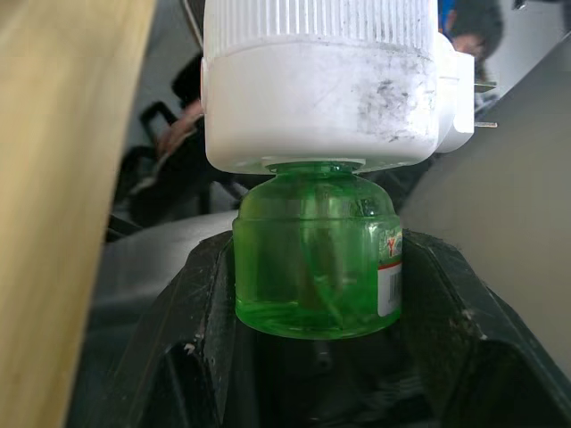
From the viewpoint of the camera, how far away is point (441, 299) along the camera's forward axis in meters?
0.067

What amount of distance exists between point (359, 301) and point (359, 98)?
4.2 cm

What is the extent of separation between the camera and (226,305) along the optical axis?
0.077 meters

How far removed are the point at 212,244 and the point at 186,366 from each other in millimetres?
29

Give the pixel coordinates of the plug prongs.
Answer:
[485, 124]

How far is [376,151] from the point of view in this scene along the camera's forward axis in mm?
71

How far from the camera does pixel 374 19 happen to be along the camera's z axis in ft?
0.212

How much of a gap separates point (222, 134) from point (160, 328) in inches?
1.47

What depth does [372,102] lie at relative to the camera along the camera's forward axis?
6.9 cm

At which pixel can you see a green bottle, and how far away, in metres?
(311, 264), 0.075 metres

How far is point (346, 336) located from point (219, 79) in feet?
0.193

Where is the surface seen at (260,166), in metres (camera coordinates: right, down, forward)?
(-0.006, -0.010, 0.079)

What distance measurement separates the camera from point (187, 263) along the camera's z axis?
3.06 inches

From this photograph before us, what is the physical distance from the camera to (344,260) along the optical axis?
75mm

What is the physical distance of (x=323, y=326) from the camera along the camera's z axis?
76 millimetres

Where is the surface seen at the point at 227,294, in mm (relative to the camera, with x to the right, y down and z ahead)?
(-13, 18, 79)
